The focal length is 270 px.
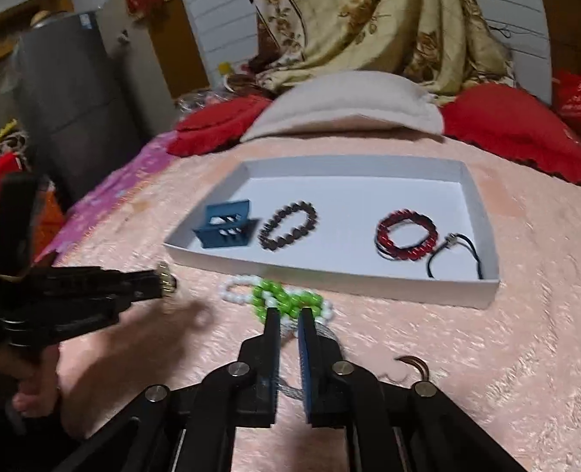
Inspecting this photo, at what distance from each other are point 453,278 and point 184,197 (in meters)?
0.409

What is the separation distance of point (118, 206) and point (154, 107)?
4.622ft

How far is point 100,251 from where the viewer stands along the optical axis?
1.232ft

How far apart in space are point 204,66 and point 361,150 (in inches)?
50.32

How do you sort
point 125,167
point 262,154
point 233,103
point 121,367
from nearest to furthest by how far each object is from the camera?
point 121,367 → point 262,154 → point 233,103 → point 125,167

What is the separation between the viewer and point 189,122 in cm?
66.2

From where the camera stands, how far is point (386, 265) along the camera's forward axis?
0.227 metres

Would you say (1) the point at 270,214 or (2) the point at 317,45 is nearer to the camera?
(1) the point at 270,214

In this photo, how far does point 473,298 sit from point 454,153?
0.300 m

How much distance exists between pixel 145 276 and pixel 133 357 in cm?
9.0

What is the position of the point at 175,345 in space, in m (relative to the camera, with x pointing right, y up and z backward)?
(-0.102, -0.097, -0.207)

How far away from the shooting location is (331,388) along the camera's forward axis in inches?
2.78

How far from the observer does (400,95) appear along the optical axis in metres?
0.414

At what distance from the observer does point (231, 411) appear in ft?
0.193

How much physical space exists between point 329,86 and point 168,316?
51.3 cm

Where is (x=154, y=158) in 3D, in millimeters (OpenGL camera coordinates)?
(-444, 260, -766)

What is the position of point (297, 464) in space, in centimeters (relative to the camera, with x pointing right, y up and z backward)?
(0.5, -13.7, -11.7)

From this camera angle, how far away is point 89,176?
114.9 centimetres

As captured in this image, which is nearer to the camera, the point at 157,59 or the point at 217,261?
the point at 217,261

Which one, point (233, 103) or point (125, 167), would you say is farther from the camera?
point (125, 167)

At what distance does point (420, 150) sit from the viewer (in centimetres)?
39.1

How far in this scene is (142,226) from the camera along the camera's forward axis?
39.9 centimetres

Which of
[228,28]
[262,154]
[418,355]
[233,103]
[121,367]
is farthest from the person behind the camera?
[228,28]
